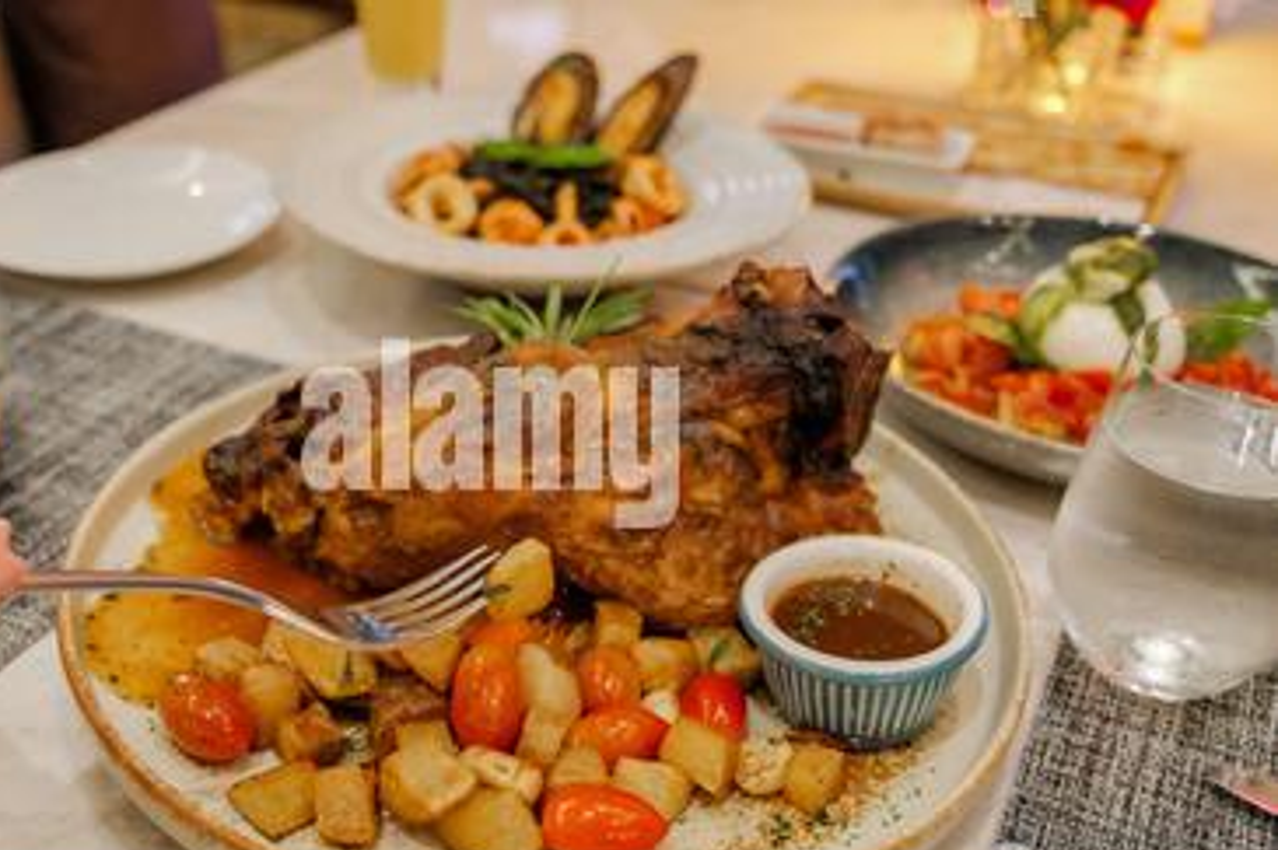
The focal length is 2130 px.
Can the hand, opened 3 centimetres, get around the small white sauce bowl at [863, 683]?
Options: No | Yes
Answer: No
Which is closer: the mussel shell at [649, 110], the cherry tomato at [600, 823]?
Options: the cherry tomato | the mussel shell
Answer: the cherry tomato
